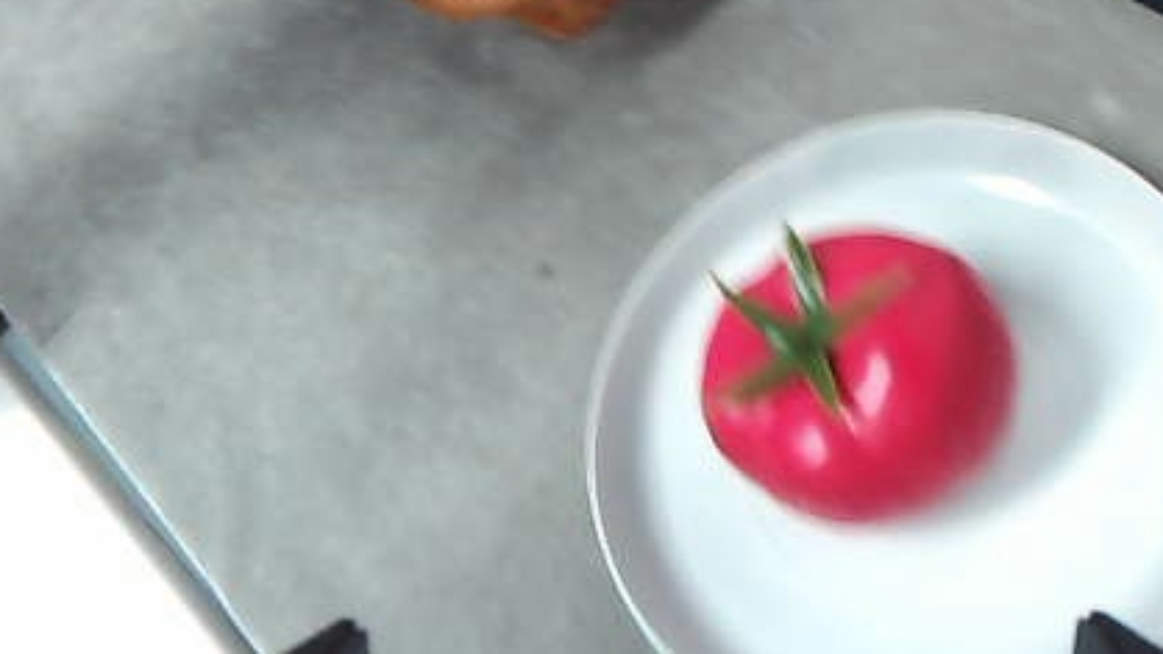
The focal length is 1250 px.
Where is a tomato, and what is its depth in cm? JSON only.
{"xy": [861, 357], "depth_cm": 29.6}
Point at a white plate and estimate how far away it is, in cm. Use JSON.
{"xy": [905, 644], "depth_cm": 33.2}
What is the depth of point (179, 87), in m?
0.518
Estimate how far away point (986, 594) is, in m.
0.330
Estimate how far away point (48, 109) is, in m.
0.540
